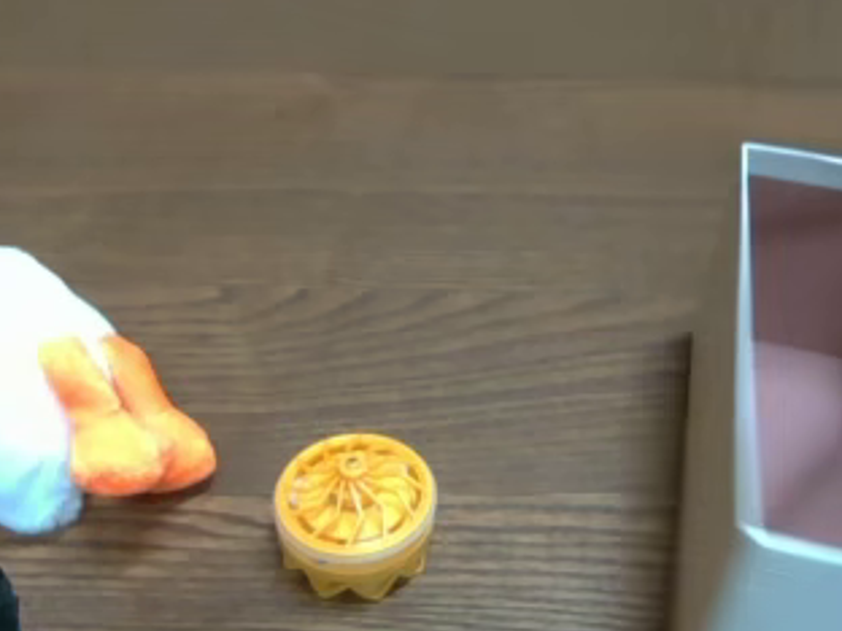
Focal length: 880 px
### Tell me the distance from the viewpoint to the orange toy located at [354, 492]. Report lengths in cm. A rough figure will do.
28 centimeters or so.

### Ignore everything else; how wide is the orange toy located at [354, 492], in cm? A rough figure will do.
I'd estimate 5 centimeters.

